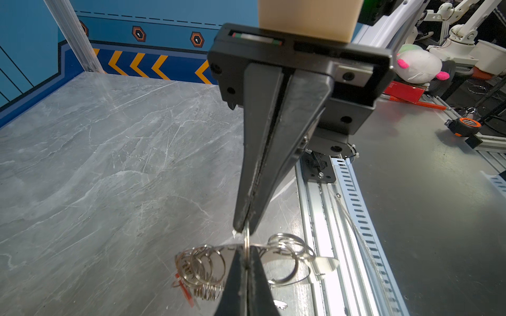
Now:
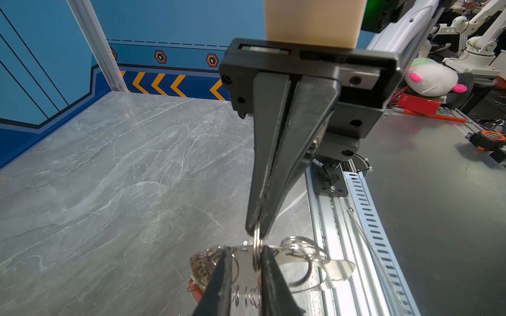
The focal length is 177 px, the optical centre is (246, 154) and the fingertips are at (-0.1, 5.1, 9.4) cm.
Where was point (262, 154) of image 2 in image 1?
[252, 150]
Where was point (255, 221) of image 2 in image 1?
[243, 220]
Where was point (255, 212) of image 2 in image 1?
[243, 210]
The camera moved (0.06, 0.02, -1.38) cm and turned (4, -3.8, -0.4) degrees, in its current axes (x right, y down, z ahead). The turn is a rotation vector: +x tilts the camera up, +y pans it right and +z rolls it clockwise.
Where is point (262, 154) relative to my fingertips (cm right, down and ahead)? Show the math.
Same point in image 1: (252, 150)
Lens distortion: small
With the camera's turn undone = (252, 150) rotated by (-4, 3.8, 0.4) degrees = (264, 162)
Disparity in y = 162 - 154 = 8 px, too small to triangulate
Depth by eye ~ 9.1 cm
Right of the camera = (x - centre x) * depth / focal length = (262 - 246) * 9.1 / 177 = 0.8 cm
Down from the camera = (y - centre y) * depth / focal length = (154 - 154) * 9.1 / 177 = 0.0 cm
From the fingertips = (right, down, depth) - fingertips = (0.8, 0.0, 9.1) - (-0.1, 5.1, 9.4) = (0.9, -5.1, -0.3) cm
Is that point where the fingertips would close? no
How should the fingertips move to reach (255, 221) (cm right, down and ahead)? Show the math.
Same point in image 1: (243, 220)
Lens distortion: small
With the camera's turn undone = (243, 220) rotated by (-4, 3.8, 0.4) degrees = (254, 235)
Disparity in y = 235 - 221 = 14 px
Pixels from centre = 235 - 154 = 81 px
Depth = (focal length * move down - pixels from centre * move ahead) / disparity = (177 * 0.02 - 81 * (-1.38)) / 14 = (3.54 - (-111.78)) / 14 = 115.32 / 14 = 8.2 cm
Right of the camera ~ 0.4 cm
Down from the camera ~ 2.9 cm
From the fingertips = (right, down, depth) - fingertips = (0.4, 2.9, 8.2) - (-0.1, 5.1, 9.4) = (0.5, -2.2, -1.2) cm
Is that point where the fingertips would close? no
